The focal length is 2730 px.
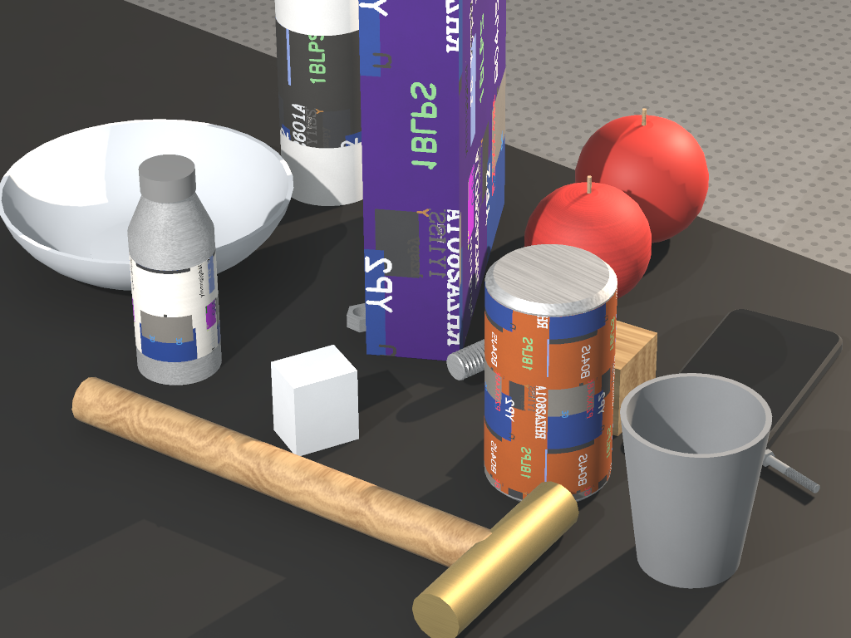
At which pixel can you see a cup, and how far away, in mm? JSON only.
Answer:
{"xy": [692, 489], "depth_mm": 1299}

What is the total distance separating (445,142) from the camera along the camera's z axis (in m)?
1.443

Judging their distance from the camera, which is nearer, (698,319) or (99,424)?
(99,424)

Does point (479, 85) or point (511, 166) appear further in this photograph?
point (511, 166)

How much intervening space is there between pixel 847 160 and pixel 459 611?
187.0 cm

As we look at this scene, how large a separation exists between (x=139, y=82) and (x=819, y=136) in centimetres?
146.8

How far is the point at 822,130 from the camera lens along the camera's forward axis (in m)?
3.141

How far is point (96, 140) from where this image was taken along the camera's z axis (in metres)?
1.662

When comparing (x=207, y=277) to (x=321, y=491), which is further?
(x=207, y=277)

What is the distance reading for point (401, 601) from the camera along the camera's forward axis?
133.3cm

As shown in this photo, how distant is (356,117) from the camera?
64.58 inches

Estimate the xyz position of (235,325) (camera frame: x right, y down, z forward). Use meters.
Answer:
(-0.108, 0.004, 1.551)

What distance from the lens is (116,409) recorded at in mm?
1439

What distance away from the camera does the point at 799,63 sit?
10.784ft

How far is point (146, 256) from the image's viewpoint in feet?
4.785

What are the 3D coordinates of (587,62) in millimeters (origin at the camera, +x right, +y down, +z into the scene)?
(196, -309, 3293)

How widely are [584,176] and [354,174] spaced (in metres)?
0.149

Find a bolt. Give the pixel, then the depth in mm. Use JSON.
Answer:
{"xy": [789, 472], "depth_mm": 1414}

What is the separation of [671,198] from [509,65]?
172.3 centimetres
